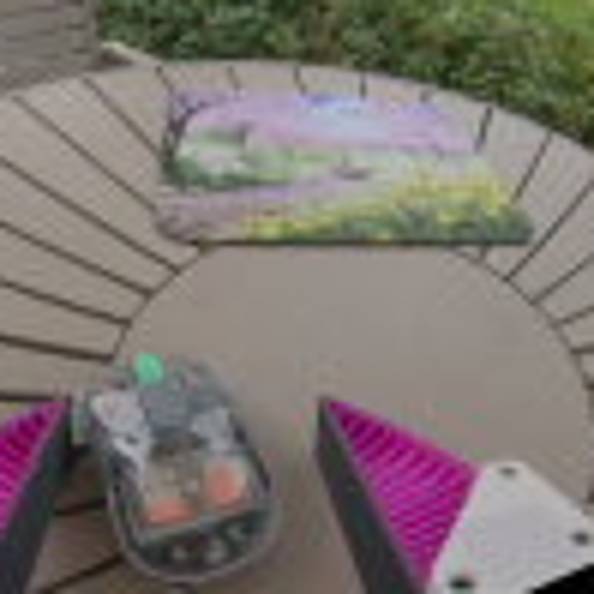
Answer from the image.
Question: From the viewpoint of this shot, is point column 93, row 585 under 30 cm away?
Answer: Yes.

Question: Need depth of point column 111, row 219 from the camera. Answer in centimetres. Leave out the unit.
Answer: 31.3

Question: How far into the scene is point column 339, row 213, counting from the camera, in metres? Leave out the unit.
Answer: 0.345

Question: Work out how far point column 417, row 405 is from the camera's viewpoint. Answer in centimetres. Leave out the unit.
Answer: 25.1

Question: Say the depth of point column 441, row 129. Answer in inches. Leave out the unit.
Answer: 18.4

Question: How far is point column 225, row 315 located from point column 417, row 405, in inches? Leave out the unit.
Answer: 4.3

